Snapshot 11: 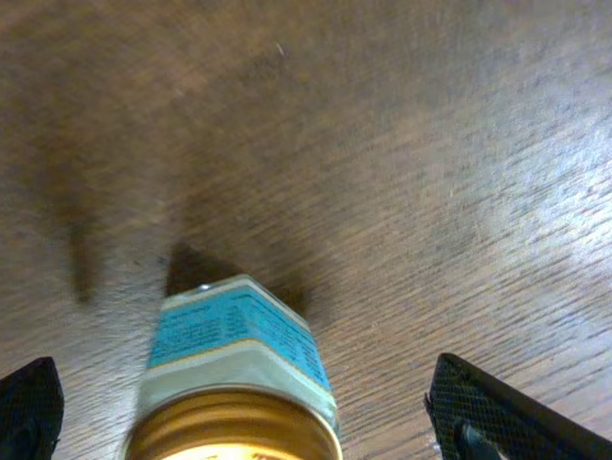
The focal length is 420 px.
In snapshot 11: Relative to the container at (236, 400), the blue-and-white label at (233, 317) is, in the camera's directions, 2 millimetres to the left, 9 millimetres up and 23 millimetres forward.
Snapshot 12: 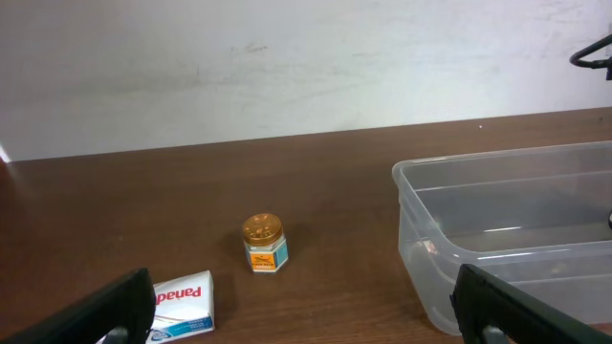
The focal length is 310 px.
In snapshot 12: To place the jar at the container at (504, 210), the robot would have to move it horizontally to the right in the image.
